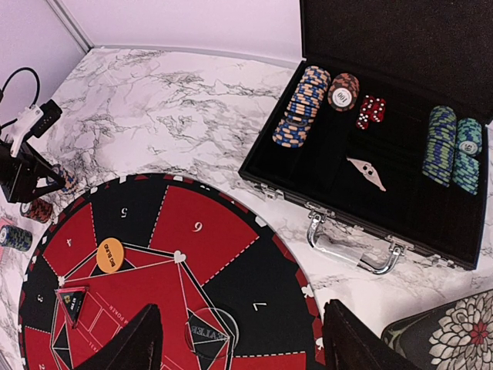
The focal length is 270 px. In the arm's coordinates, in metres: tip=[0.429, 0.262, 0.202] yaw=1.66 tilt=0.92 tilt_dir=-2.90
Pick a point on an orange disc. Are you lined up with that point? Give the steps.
Orange disc: at (110, 256)
Where the gripper would land if lowered straight down: (276, 308)
Offset right in the picture ~ -0.216 m
Offset up in the picture ~ 0.062 m
Picture right, in the arm's axes = (cos(yaw), sin(yaw)) = (cos(1.66), sin(1.66)) = (-0.089, 0.996)
Picture up, in the arm's axes = (-sin(yaw), cos(yaw)) = (-0.996, -0.089)
Move = offset right * picture right + offset up * picture up = -0.216 * (-0.089, 0.996) + 0.062 * (-0.996, -0.089) = (-0.043, -0.221) m
Goal = tip + move = (0.429, 0.262) + (-0.043, -0.221) = (0.386, 0.041) m
Distance to move = sqrt((-0.043)**2 + (-0.221)**2) = 0.225 m
Lined up (within 0.02 m)? 0.225 >= 0.02, so no
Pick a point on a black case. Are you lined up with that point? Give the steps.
Black case: at (420, 54)
Where the gripper would land if lowered straight down: (276, 308)
Offset right in the picture ~ 0.212 m
Offset up in the picture ~ 0.257 m
Picture right, in the arm's axes = (cos(yaw), sin(yaw)) = (cos(1.66), sin(1.66)) = (-0.089, 0.996)
Picture up, in the arm's axes = (-sin(yaw), cos(yaw)) = (-0.996, -0.089)
Move = offset right * picture right + offset up * picture up = 0.212 * (-0.089, 0.996) + 0.257 * (-0.996, -0.089) = (-0.275, 0.188) m
Goal = tip + move = (0.429, 0.262) + (-0.275, 0.188) = (0.154, 0.450) m
Distance to move = sqrt((-0.275)**2 + 0.188**2) = 0.333 m
Lined up (within 0.02 m)? 0.333 >= 0.02, so no
